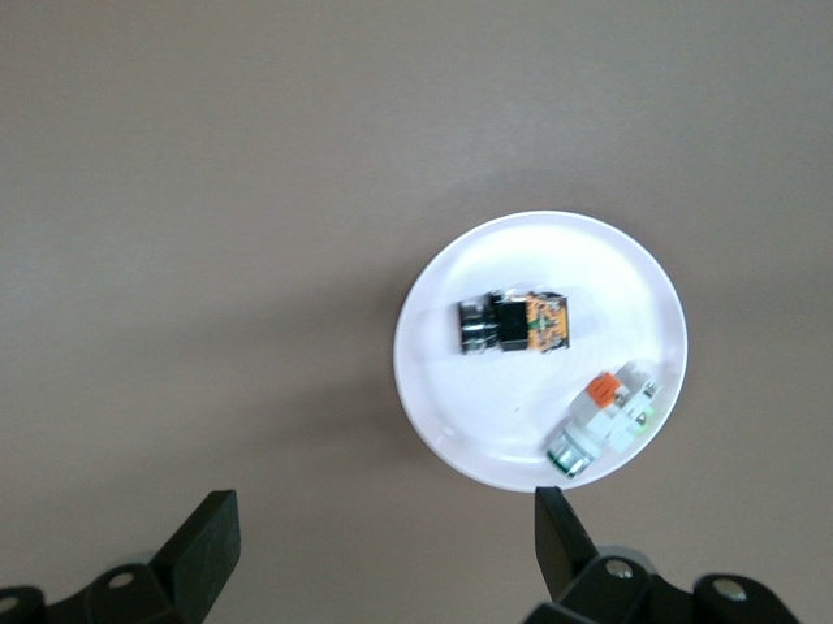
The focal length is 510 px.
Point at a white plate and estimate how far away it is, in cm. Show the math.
Location: (487, 410)
Edge pixels: (395, 351), (686, 351)
Span in pixels = 686 - 395 = 291 px
True span ≈ 18.8 cm
Distance from the camera = focal length × true span / span in pixels = 510 × 18.8 / 291 = 32.9 cm
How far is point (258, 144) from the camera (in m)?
0.323
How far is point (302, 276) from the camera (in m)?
0.337
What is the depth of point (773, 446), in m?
0.345
